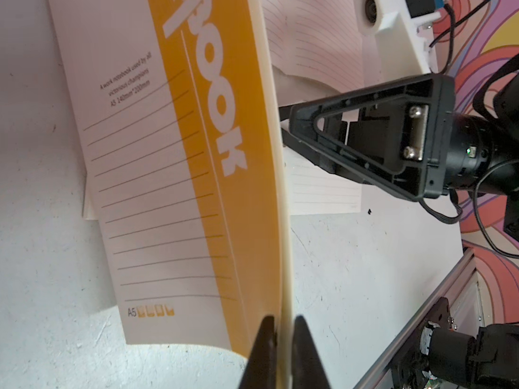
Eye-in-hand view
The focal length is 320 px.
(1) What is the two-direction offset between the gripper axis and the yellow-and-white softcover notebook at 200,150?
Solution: left by 29 mm and up by 38 mm
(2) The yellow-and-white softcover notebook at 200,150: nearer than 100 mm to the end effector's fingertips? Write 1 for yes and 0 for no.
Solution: 1
